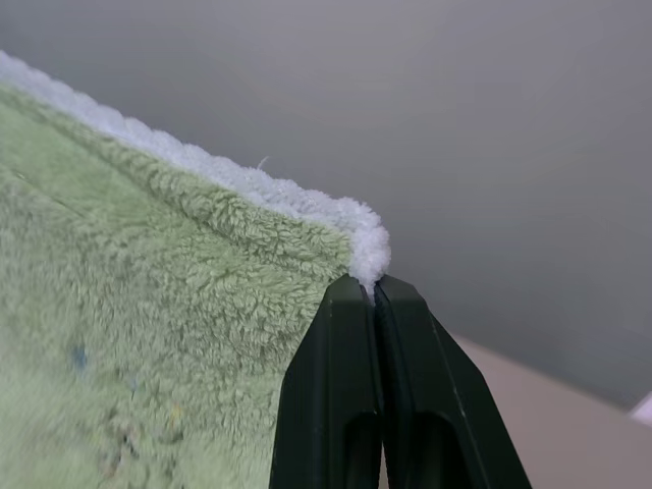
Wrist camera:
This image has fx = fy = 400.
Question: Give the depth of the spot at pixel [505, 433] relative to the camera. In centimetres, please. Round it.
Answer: 6

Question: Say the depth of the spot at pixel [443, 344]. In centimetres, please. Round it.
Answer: 7

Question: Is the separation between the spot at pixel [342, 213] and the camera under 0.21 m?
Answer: Yes

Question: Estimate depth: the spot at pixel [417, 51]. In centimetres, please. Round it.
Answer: 47

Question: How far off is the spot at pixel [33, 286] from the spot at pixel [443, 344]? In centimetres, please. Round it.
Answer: 13

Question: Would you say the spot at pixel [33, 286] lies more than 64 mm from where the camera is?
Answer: Yes

